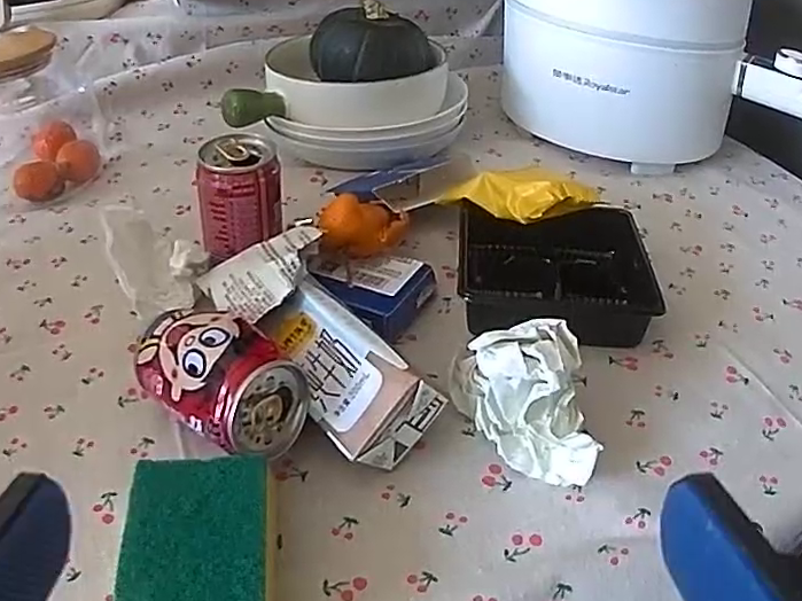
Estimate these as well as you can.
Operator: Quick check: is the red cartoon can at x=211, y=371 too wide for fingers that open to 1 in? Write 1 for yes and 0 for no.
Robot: 1
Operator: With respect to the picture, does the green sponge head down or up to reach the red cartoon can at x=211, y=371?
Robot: up
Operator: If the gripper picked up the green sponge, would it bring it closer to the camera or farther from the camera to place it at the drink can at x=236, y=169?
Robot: farther
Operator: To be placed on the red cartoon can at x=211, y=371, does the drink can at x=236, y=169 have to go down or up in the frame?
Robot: down
